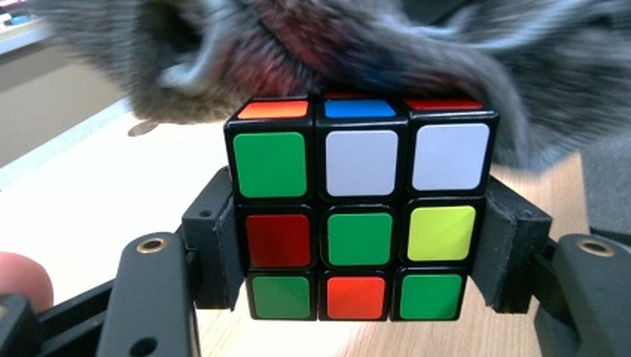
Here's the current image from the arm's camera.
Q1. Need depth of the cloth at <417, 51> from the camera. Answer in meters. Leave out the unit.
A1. 0.075

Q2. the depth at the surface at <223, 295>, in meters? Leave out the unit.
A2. 0.077

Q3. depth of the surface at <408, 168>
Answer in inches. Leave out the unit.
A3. 3.0

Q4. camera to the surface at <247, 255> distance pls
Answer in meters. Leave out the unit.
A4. 0.087

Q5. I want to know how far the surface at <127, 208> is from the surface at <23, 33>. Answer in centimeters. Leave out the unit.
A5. 133.4

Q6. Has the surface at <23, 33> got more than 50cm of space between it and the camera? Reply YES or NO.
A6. YES.

